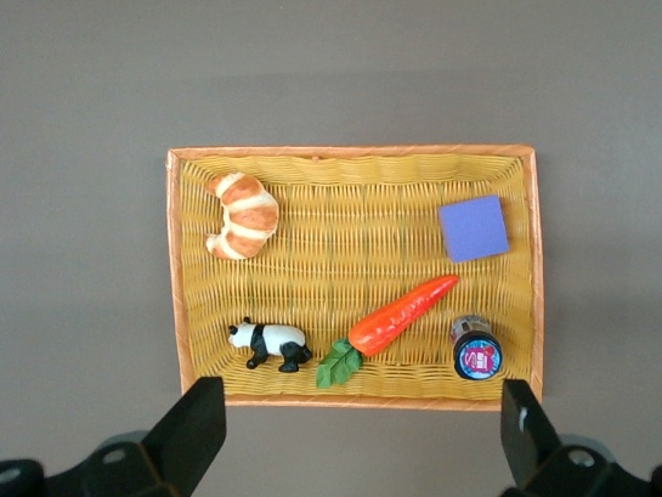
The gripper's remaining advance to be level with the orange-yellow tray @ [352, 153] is 34.3 centimeters.
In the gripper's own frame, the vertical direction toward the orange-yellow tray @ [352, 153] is up.
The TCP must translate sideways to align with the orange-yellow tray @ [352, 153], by 3.2 centimeters left.
